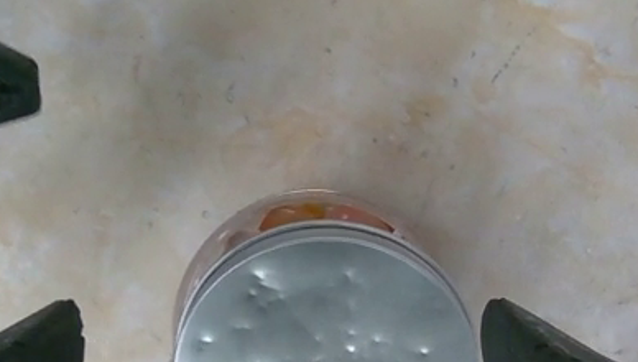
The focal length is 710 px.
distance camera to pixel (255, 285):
19.6 centimetres
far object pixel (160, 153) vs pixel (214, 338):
pixel (160, 153)
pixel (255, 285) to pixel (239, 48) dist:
11.1 centimetres
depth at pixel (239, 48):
27.3 centimetres
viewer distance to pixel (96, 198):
27.7 centimetres
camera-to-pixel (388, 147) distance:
26.3 centimetres
